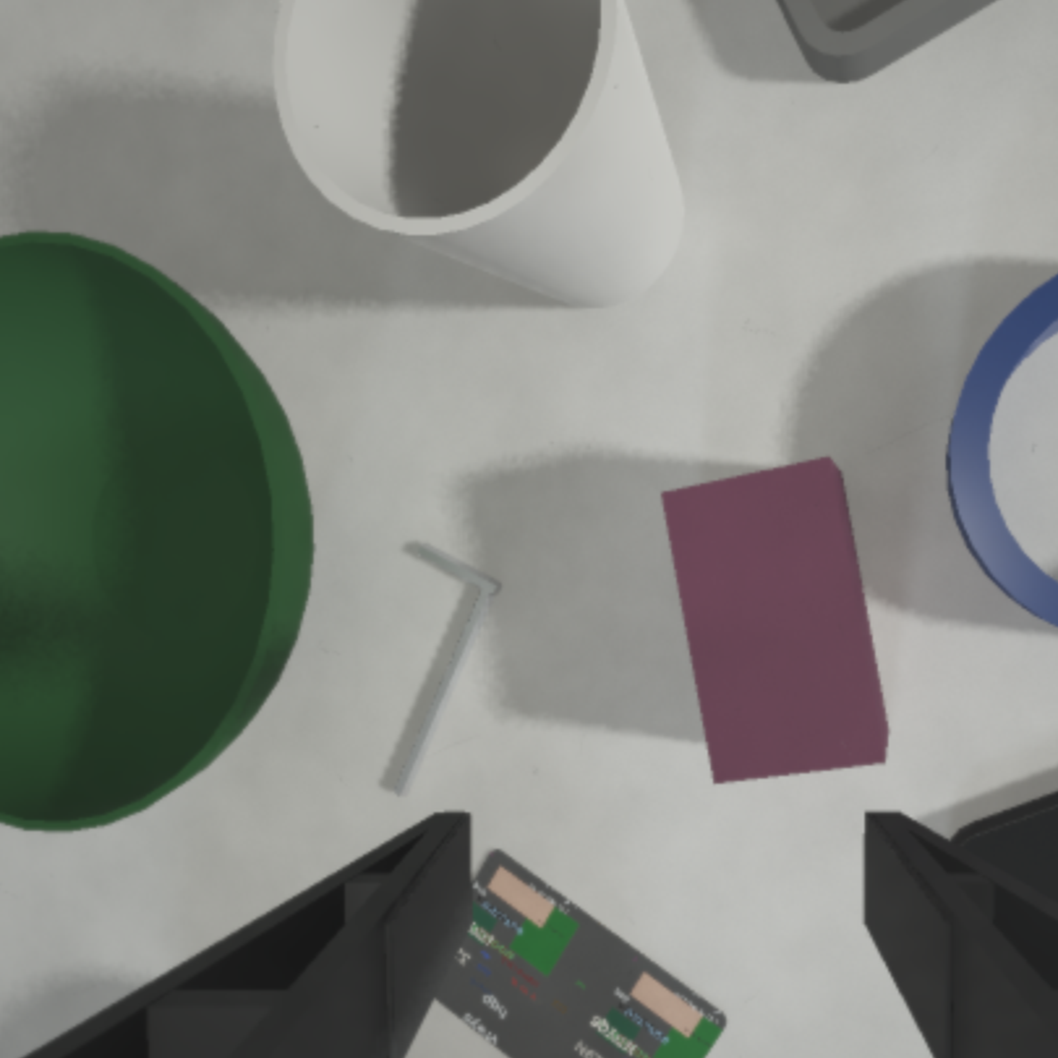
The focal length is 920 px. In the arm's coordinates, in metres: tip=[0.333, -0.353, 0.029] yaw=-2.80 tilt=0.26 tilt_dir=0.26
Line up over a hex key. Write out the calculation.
Hex key: pixel (455, 659)
Where the gripper would land: (751, 759)
Offset right in the image: about -0.096 m
Offset up in the image: about 0.018 m
Image right, in the arm's axes = (cos(yaw), sin(yaw)) = (cos(-2.80), sin(-2.80)) = (-0.942, -0.335)
Image up, in the arm's axes = (-sin(yaw), cos(yaw)) = (0.335, -0.942)
Move = offset right * image right + offset up * image up = -0.096 * (-0.942, -0.335) + 0.018 * (0.335, -0.942) = (0.096, 0.015) m
Goal = tip + move = (0.333, -0.353) + (0.096, 0.015) = (0.429, -0.338) m
Length of the move = sqrt(0.096^2 + 0.015^2) = 0.097 m
Lined up before moving (within 0.02 m)? 0.097 >= 0.02, so no
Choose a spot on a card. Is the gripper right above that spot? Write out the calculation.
Card: pixel (576, 1004)
Where the gripper would land: (751, 759)
Offset right in the image: about -0.060 m
Offset up in the image: about -0.086 m
Image right, in the arm's axes = (cos(yaw), sin(yaw)) = (cos(-2.80), sin(-2.80)) = (-0.942, -0.335)
Image up, in the arm's axes = (-sin(yaw), cos(yaw)) = (0.335, -0.942)
Move = offset right * image right + offset up * image up = -0.060 * (-0.942, -0.335) + (-0.086) * (0.335, -0.942) = (0.028, 0.101) m
Goal = tip + move = (0.333, -0.353) + (0.028, 0.101) = (0.361, -0.252) m
Length of the move = sqrt(0.028^2 + 0.101^2) = 0.105 m
Lined up (within 0.02 m)? 0.105 >= 0.02, so no
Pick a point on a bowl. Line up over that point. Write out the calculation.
Bowl: pixel (58, 531)
Where the gripper would land: (751, 759)
Offset right in the image: about -0.245 m
Offset up in the image: about 0.060 m
Image right, in the arm's axes = (cos(yaw), sin(yaw)) = (cos(-2.80), sin(-2.80)) = (-0.942, -0.335)
Image up, in the arm's axes = (-sin(yaw), cos(yaw)) = (0.335, -0.942)
Move = offset right * image right + offset up * image up = -0.245 * (-0.942, -0.335) + 0.060 * (0.335, -0.942) = (0.251, 0.026) m
Goal = tip + move = (0.333, -0.353) + (0.251, 0.026) = (0.584, -0.327) m
Length of the move = sqrt(0.251^2 + 0.026^2) = 0.252 m
Lined up before moving (within 0.02 m)? 0.252 >= 0.02, so no
